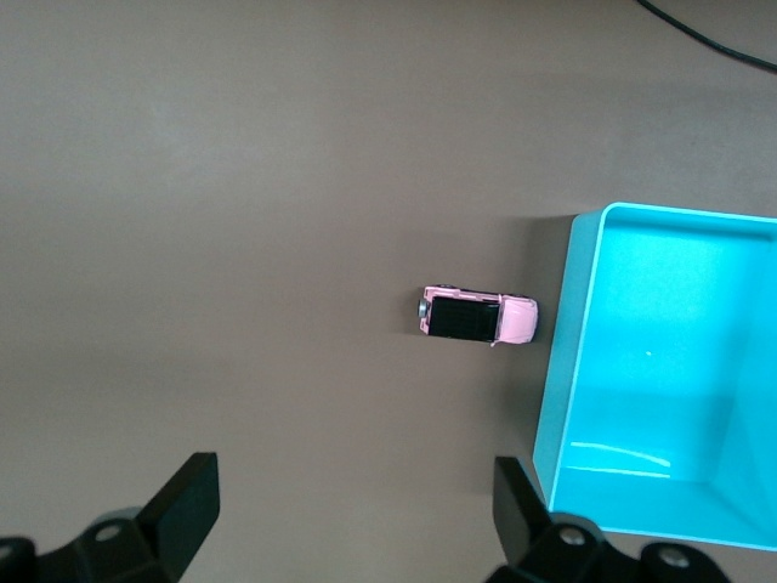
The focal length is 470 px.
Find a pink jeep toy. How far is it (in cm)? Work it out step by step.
Pixel: (452, 312)
Edge pixels: (418, 307), (535, 325)
Span in the image = sqrt((535 - 418)^2 + (325 - 307)^2) = 118 px
Physical span: about 12.8 cm
Depth = focal length * physical span / span in the image = 470 * 12.8 / 118 = 51.0 cm
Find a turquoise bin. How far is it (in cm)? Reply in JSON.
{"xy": [657, 443], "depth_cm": 55.0}
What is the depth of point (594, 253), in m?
0.417
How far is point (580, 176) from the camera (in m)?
0.503
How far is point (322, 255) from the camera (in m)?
0.526
